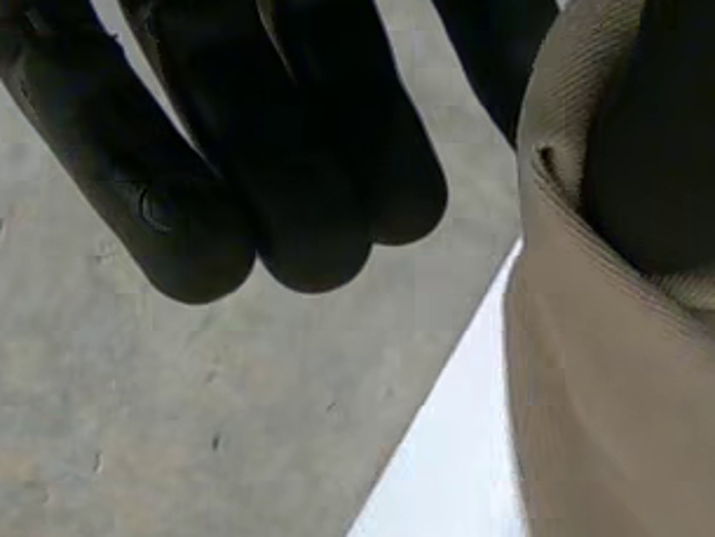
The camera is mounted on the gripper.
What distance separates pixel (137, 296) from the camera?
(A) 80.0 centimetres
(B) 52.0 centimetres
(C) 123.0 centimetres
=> B
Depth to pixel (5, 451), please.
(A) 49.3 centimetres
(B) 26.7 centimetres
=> A
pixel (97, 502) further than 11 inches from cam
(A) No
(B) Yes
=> B
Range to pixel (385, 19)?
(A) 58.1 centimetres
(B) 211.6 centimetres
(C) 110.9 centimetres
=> A
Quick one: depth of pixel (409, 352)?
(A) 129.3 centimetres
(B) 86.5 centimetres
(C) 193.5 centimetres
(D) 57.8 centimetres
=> D
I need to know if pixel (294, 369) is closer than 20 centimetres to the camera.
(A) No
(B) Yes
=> A
